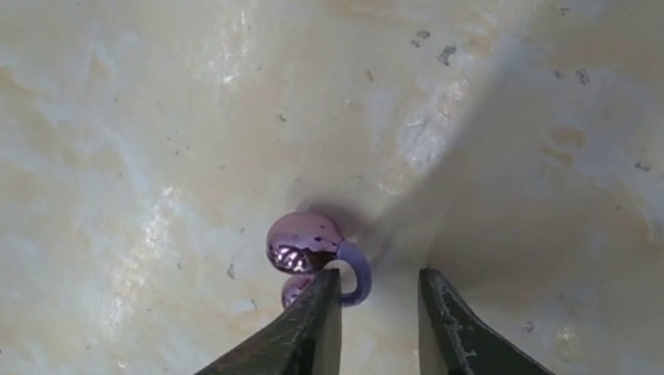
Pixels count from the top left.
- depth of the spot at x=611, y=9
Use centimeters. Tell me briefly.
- The spot at x=611, y=9 sits 11 cm from the camera.
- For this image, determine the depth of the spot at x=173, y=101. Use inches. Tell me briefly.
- The camera sees the spot at x=173, y=101 at a depth of 6 in.
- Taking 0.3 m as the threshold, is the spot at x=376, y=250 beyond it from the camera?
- No
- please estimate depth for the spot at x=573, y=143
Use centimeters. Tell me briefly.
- The spot at x=573, y=143 has a depth from the camera of 12 cm.
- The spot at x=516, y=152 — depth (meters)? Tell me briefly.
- The spot at x=516, y=152 lies at roughly 0.13 m from the camera.
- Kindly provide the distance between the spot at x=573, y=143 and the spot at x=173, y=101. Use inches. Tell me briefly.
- The estimated distance from the spot at x=173, y=101 to the spot at x=573, y=143 is 4 in.
